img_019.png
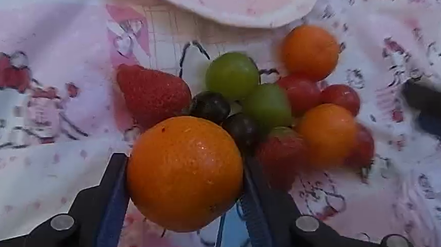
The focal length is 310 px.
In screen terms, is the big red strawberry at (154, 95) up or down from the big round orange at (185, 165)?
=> Up
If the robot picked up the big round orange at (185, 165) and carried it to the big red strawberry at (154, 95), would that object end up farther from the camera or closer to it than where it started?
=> Farther
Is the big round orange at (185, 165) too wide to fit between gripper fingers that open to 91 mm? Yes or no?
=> No
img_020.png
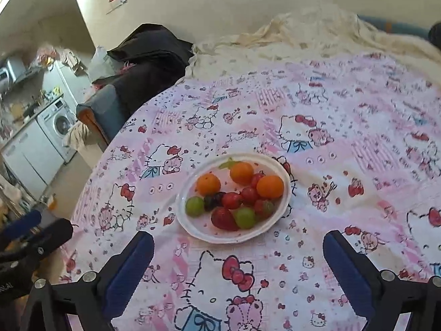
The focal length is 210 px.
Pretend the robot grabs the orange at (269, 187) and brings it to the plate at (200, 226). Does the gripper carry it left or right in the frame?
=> Left
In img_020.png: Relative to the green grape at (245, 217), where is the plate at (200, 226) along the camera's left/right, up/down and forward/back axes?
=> Left by 73 mm, down by 22 mm and forward by 26 mm
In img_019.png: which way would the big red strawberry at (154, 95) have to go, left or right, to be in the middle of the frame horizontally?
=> Right
